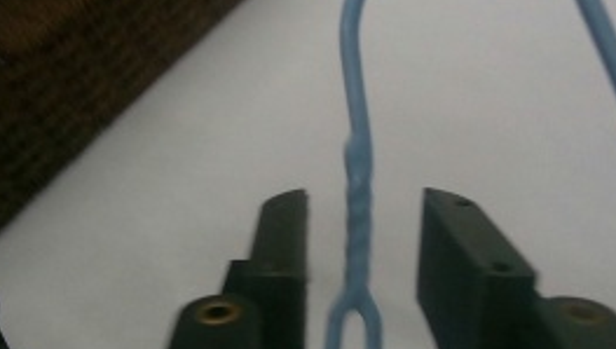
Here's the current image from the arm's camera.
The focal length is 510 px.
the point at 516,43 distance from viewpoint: 27.7cm
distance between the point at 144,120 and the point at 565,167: 23.2cm
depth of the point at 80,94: 29.2cm
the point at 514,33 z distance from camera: 28.2cm
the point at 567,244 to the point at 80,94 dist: 26.1cm
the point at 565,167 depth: 22.4cm
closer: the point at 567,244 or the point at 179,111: The point at 567,244
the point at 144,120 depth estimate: 31.1cm
